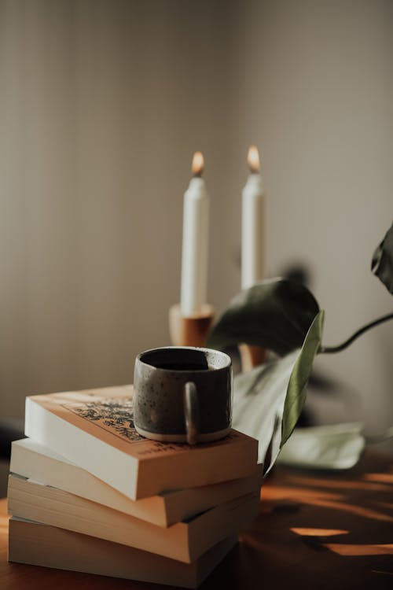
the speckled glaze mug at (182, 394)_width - 7.8 centimetres.
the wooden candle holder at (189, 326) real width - 5.0 centimetres.
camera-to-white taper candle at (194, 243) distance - 115.8 centimetres.
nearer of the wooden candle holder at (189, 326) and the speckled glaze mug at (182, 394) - The speckled glaze mug.
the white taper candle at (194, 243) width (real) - 2.6 centimetres.
